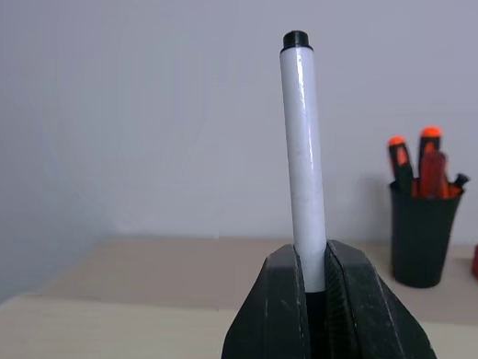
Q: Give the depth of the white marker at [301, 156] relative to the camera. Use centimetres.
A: 9.4 cm
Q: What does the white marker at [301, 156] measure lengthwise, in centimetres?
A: 6.4 cm
